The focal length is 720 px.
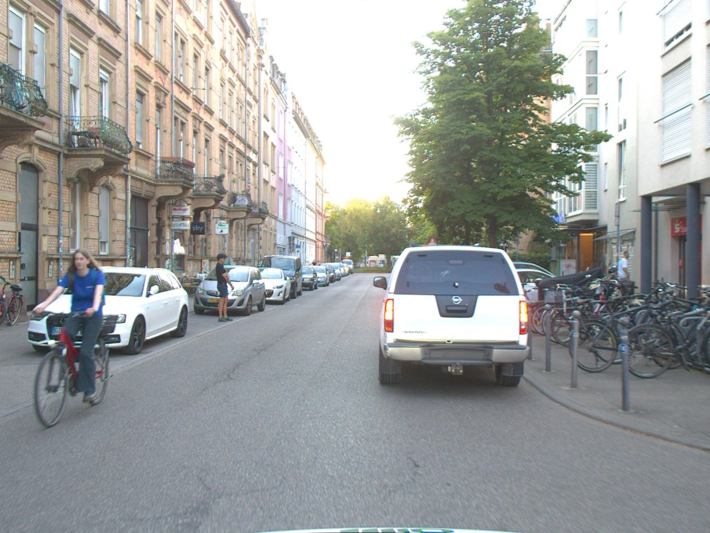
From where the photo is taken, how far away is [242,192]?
4172 cm

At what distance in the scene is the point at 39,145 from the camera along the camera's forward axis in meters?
18.2

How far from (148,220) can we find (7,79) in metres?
13.0

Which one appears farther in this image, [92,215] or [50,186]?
[92,215]

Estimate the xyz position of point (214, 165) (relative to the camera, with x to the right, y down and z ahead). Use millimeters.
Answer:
(-7484, -5141, 38122)

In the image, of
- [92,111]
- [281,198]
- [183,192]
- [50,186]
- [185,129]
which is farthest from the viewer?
[281,198]

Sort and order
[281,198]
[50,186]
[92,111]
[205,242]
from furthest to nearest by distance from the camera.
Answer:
[281,198]
[205,242]
[92,111]
[50,186]

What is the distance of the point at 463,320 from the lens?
836 cm

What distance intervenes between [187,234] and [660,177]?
21.1m

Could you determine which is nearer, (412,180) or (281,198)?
(412,180)

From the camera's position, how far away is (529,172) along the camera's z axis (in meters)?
26.7

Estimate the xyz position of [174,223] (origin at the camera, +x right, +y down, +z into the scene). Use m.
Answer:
(-7.56, -1.71, 29.99)

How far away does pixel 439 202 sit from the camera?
29.0 metres

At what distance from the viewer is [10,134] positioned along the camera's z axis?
16.1m

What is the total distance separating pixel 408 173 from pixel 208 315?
9.99 meters

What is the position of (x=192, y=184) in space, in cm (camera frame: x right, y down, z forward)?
(-666, -319, 2938)

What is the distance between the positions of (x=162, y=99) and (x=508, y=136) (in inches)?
550

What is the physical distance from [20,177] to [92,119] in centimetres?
488

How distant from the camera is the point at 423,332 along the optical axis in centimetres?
843

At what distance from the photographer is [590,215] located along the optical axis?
36.3 metres

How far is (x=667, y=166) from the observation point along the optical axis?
18672mm

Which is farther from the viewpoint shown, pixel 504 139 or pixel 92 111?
pixel 504 139

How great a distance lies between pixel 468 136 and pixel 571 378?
1780 centimetres
